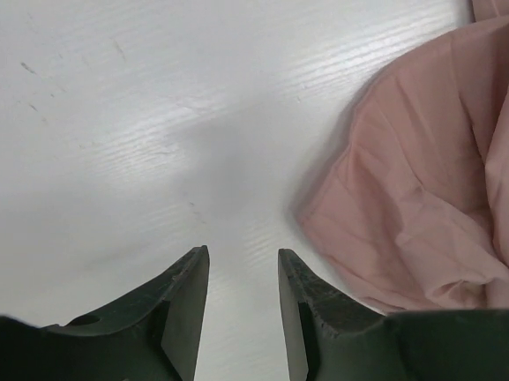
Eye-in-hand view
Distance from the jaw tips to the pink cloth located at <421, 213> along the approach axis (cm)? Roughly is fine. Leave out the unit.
6
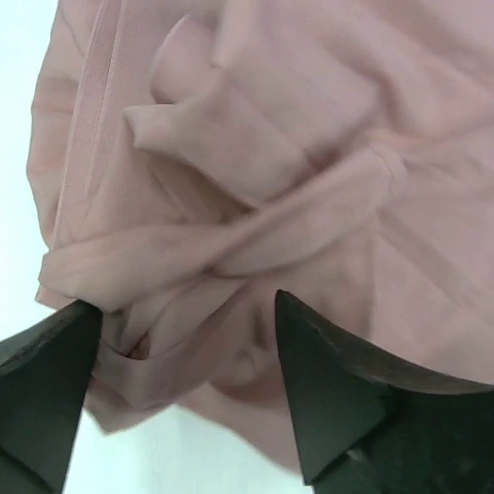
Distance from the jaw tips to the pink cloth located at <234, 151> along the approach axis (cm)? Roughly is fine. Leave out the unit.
2
